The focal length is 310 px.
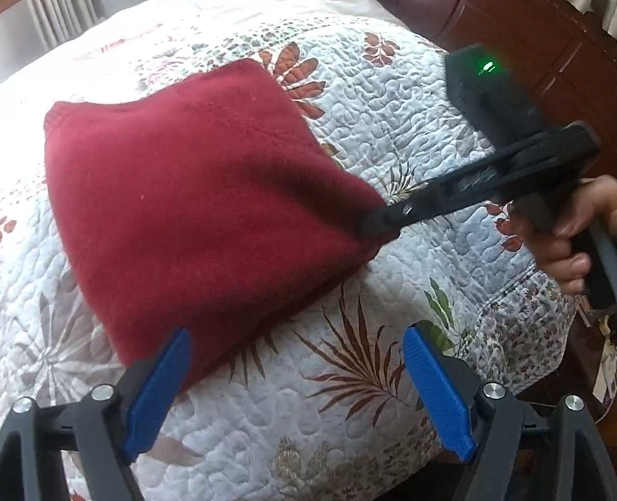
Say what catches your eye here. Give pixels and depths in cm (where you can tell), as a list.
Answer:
- quilted bedspread (349, 110): 39.8 cm
- folded dark red fleece garment (196, 212)

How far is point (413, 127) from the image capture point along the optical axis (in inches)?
16.13

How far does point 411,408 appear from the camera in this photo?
0.25 metres

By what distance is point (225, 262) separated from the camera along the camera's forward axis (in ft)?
0.65

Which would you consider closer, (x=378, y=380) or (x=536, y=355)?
(x=378, y=380)

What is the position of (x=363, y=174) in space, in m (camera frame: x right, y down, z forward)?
(0.071, -0.098, 0.393)

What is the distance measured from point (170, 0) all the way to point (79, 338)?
1.09 m

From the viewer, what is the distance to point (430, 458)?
30.4 cm

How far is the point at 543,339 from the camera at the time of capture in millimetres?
346

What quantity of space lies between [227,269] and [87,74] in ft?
2.82

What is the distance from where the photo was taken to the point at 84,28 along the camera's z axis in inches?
38.82

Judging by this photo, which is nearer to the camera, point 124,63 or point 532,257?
point 532,257

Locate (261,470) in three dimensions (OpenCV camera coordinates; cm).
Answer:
(-3.4, 16.8, 19.3)

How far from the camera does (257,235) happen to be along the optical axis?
215 millimetres

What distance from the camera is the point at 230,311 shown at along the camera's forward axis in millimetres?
194

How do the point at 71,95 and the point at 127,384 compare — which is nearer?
the point at 127,384

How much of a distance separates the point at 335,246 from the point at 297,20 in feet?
1.38

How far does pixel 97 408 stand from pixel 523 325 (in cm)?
46.4
